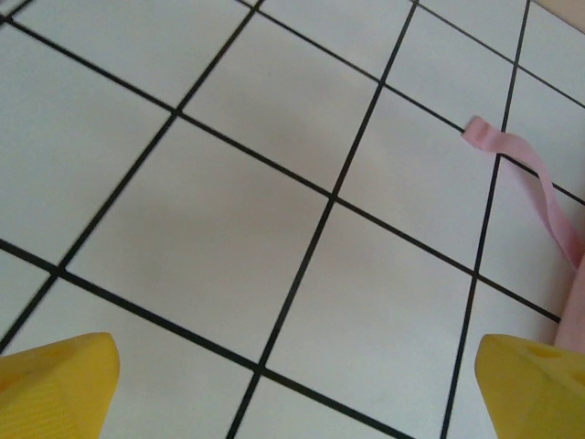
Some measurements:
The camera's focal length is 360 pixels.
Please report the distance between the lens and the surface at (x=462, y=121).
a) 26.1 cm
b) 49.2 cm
a)
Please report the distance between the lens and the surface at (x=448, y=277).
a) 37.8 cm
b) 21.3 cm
b)
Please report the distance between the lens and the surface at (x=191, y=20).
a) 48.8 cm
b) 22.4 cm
b)
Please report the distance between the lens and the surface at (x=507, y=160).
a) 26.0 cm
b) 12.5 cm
a)
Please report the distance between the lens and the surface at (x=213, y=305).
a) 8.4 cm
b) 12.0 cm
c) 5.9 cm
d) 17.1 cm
d)
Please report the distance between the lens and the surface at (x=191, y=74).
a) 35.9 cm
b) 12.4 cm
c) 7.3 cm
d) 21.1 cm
d)
